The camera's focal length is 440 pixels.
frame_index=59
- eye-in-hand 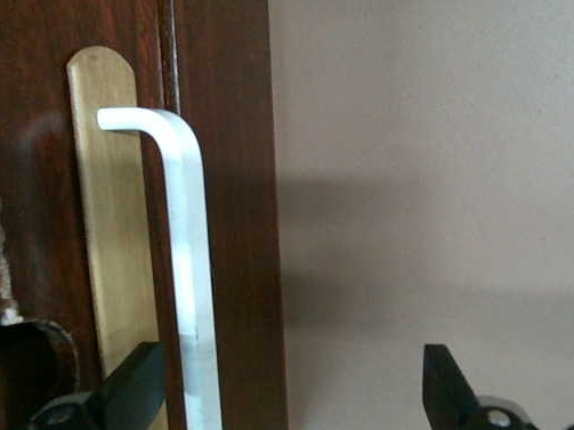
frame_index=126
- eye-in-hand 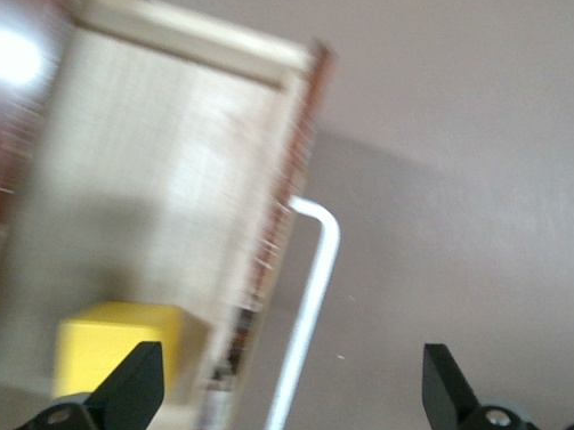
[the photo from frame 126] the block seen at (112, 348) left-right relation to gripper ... left
